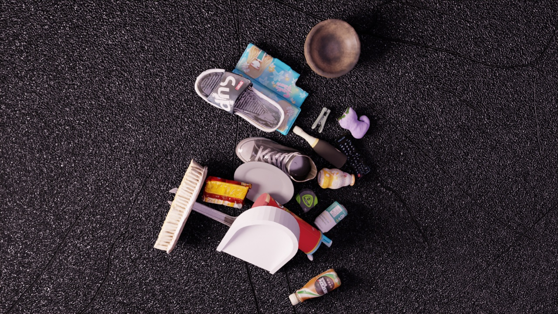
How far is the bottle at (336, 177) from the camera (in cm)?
122.0
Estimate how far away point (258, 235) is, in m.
1.10
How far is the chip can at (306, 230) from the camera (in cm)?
117.0
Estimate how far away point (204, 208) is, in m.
1.18
